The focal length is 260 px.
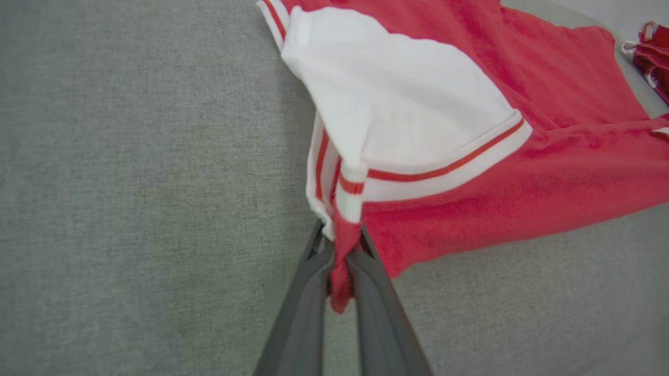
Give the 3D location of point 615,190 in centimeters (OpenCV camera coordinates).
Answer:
(19.4, 0.7, 16.6)

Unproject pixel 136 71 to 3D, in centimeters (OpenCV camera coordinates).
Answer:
(-9.8, -5.5, 12.6)

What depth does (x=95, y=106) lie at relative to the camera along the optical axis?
0.375 feet

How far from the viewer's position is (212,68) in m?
0.137

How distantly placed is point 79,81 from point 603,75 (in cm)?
41.3

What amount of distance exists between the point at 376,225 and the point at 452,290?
5.3 cm

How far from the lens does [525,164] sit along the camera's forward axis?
0.145m

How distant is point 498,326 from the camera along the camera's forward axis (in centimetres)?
12.8

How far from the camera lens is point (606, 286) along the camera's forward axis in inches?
6.16

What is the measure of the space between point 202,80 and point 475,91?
146 millimetres

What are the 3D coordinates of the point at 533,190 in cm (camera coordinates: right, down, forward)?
(11.7, 0.6, 14.6)

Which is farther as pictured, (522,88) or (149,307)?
(522,88)

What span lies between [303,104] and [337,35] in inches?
1.55

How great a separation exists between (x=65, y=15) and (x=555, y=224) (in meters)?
0.305

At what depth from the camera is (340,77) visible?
0.410 feet

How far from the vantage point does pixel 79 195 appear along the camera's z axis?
0.100 m

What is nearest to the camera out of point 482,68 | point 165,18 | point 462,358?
point 462,358

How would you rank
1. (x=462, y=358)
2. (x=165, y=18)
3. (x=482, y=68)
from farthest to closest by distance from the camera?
(x=482, y=68)
(x=165, y=18)
(x=462, y=358)

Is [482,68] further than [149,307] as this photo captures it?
Yes

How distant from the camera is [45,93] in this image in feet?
0.366

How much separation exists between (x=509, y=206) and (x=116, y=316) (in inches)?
7.34

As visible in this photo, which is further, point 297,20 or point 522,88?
point 522,88

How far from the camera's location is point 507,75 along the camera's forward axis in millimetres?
188
